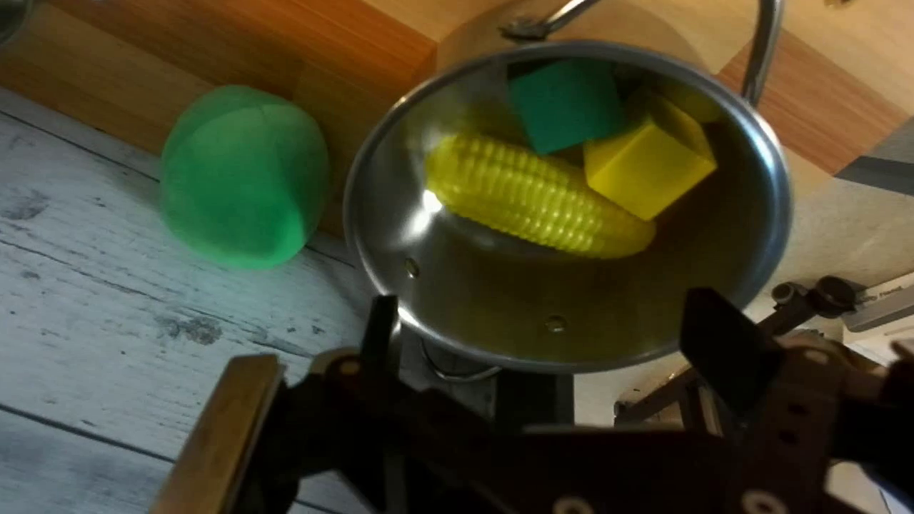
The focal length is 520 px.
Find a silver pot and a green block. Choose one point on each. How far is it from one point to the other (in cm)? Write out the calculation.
Silver pot: pixel (534, 309), depth ≈ 20.2 cm
Green block: pixel (245, 161), depth ≈ 17.6 cm
Gap across the image ≈ 11.4 cm
Depth gap = 20.2 - 17.6 = 2.6 cm
Distance = √(gap across the image² + depth gap²) = √(11.4² + 2.6²) = 11.7 cm
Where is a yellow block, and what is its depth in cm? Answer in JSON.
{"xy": [648, 163], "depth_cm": 16.6}
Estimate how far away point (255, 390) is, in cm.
10.3
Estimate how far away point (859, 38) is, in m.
0.166
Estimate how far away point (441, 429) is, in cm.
8.7
